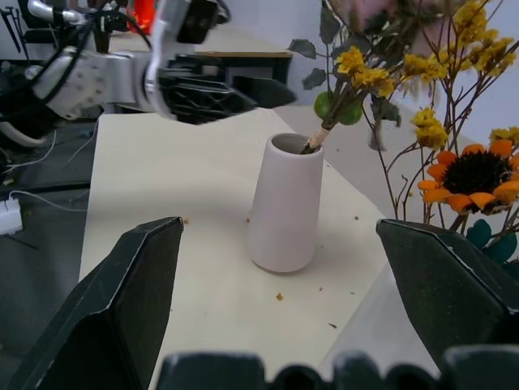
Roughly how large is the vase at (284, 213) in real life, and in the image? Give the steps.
Physical size: about 14.5 cm
Edges: (275, 271), (298, 135)
Size in pixels = sqrt((298 - 275)^2 + (271 - 135)^2) = 138 px
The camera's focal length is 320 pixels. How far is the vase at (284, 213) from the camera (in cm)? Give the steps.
Depth = focal length * physical size / size in pixels = 320 * 14.5 / 138 = 33.6 cm
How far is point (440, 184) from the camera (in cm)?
15.1
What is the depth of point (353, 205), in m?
0.477
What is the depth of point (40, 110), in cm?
31.5
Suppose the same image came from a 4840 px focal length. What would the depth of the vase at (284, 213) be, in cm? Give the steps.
Depth = focal length * physical size / size in pixels = 4840 * 14.5 / 138 = 508.6 cm
